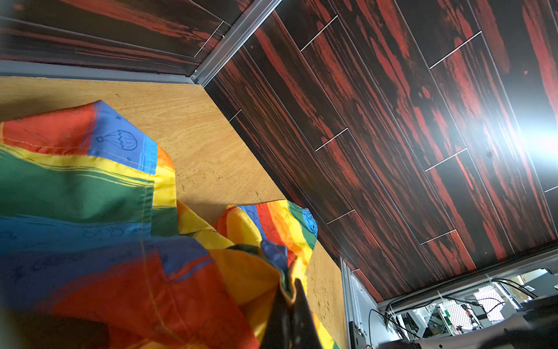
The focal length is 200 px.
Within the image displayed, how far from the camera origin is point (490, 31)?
42.5 centimetres

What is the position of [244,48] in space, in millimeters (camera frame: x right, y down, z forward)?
(-105, -319, 520)

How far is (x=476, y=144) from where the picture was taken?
521 millimetres

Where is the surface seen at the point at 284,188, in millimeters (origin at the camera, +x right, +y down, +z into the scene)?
(3, 41, 657)

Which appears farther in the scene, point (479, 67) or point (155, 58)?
point (479, 67)

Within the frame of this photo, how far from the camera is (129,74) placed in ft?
1.15

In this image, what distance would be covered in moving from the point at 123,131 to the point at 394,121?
0.58m

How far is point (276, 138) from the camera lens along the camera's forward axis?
60.0 centimetres

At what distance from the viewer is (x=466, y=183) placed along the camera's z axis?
0.56 meters

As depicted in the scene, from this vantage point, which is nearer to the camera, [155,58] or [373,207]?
[155,58]

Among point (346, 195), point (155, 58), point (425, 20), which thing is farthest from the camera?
point (346, 195)

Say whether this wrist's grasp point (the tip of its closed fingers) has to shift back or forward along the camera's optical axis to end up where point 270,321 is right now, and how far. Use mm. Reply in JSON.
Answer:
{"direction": "back", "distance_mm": 29}

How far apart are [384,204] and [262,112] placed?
468 mm

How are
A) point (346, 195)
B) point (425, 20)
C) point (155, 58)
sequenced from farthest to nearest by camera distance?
point (346, 195) → point (425, 20) → point (155, 58)

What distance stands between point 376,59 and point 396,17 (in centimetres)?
8.4

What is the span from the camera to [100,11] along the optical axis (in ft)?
0.79

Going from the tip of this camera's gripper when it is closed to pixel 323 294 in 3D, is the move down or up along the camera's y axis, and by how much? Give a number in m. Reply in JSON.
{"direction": "down", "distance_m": 0.238}

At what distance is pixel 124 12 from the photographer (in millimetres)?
263

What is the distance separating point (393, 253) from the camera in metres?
0.69

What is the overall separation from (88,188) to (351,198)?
2.001ft

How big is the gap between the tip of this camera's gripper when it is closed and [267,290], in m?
0.009

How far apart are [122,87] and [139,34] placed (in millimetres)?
85

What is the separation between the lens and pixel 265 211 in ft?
1.52

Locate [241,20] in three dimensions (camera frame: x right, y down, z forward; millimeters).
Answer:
(-102, -353, 473)

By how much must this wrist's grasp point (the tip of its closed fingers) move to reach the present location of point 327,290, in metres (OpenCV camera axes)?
(0.121, 0.245, 0.444)

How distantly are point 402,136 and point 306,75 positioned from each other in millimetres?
308

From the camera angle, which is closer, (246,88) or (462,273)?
(246,88)
